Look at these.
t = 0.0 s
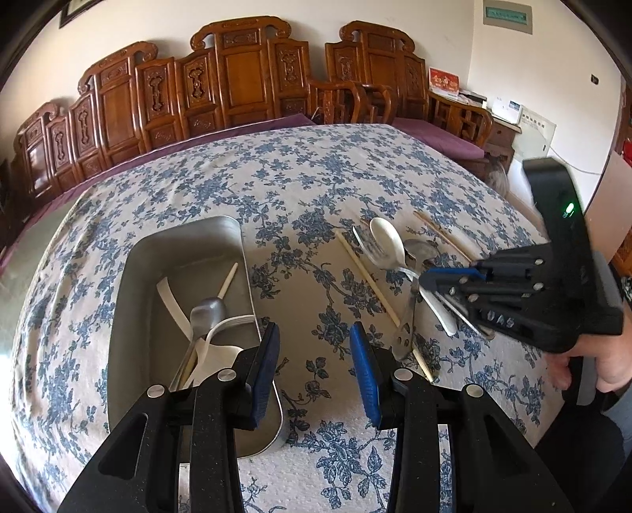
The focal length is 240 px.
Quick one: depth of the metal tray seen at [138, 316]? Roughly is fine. Its depth is about 182 mm.
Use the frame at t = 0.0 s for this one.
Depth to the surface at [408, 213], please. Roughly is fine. Somewhere near 326 mm.
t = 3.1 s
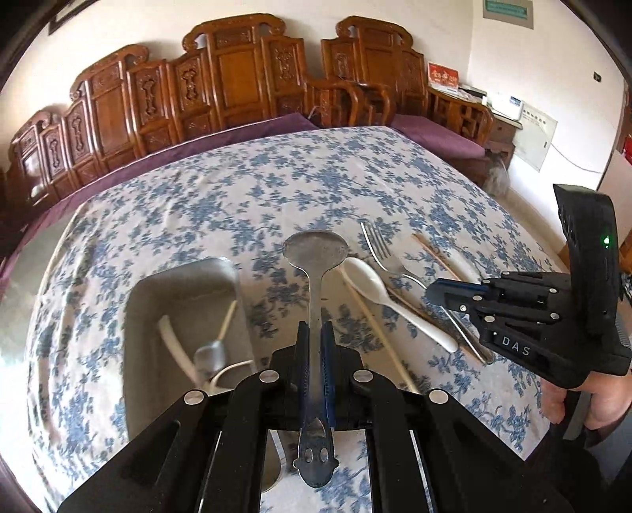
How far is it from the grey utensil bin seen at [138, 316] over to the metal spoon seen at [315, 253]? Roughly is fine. Roughly 195 mm in a straight line.
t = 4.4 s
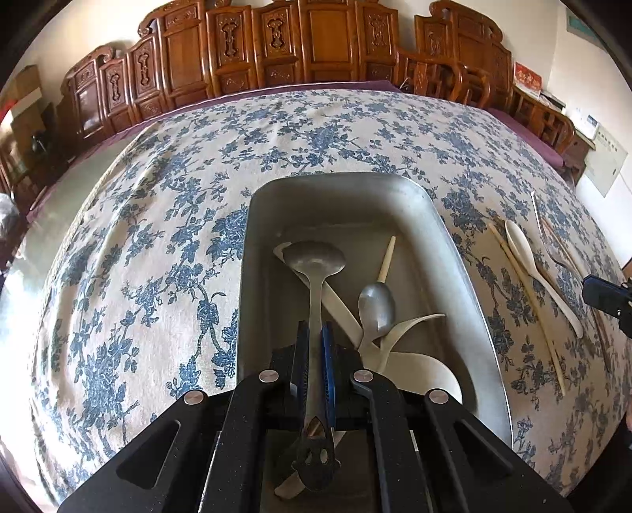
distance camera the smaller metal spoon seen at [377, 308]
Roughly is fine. Roughly 148 mm from the viewpoint.
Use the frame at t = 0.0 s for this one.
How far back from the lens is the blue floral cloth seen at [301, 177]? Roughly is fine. About 385 mm from the camera.
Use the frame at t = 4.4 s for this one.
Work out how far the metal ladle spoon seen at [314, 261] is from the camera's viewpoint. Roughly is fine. That's 160 mm.
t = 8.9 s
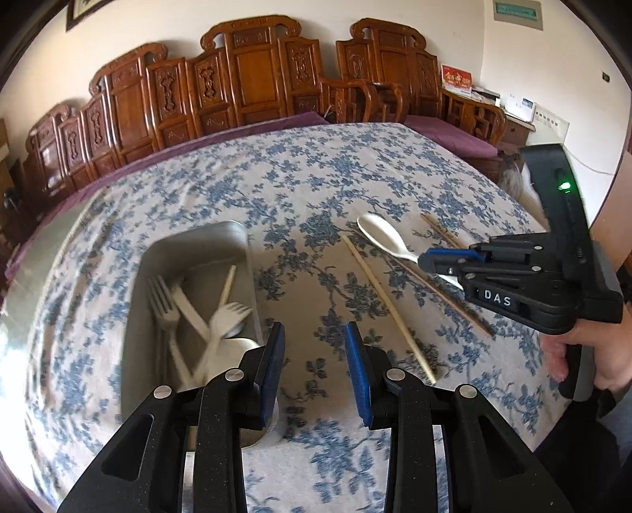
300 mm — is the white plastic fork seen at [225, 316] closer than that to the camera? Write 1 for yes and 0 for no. 1
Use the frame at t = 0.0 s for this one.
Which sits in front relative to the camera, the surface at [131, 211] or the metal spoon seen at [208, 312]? The metal spoon seen at [208, 312].
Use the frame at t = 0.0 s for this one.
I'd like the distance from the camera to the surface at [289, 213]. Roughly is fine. Roughly 318 mm from the viewpoint.
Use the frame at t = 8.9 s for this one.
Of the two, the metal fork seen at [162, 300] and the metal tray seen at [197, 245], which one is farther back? The metal tray is deeper.
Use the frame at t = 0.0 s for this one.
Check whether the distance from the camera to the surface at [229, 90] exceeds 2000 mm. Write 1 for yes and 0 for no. 0
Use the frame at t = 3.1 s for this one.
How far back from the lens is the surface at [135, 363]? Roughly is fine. Somewhere near 166 mm.
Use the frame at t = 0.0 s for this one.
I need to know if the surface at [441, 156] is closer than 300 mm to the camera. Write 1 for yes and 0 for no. 0
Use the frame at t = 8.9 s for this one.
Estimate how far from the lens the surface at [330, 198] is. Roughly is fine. Around 353 mm.
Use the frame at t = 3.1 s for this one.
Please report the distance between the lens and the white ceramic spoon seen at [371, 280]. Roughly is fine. Its depth is about 266 mm.
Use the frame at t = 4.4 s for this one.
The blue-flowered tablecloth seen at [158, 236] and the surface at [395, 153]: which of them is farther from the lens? Looks like the surface at [395, 153].
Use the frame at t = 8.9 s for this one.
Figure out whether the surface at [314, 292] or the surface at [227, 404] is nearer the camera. That's the surface at [227, 404].
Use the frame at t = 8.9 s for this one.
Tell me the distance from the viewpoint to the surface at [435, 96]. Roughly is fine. It's about 1150 mm away.
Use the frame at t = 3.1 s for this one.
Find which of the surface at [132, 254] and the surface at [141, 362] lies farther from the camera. My answer is the surface at [132, 254].
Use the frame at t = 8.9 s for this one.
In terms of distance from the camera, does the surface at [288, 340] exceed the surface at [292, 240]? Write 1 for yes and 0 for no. 0
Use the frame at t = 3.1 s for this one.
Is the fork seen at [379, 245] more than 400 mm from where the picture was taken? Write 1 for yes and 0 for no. 0
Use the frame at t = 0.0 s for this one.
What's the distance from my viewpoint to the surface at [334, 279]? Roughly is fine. It's roughly 244 mm from the lens.
